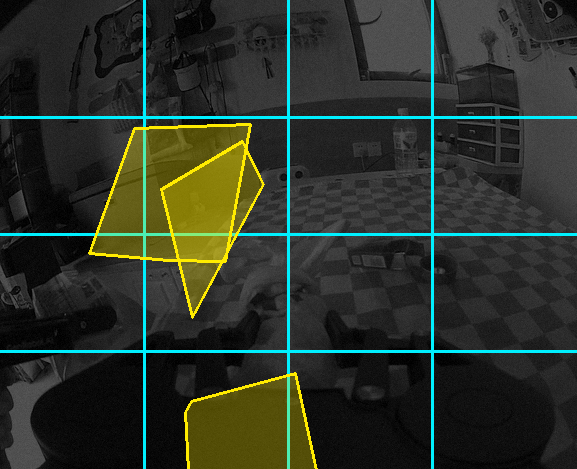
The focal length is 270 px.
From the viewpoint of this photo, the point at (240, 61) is four feet away.
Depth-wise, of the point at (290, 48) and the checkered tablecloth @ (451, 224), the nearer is the checkered tablecloth @ (451, 224).
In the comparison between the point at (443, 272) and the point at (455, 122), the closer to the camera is the point at (443, 272).
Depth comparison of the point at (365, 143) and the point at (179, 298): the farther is the point at (365, 143).
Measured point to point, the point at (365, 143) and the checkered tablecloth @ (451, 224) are four feet apart.
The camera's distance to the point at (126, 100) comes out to four feet.
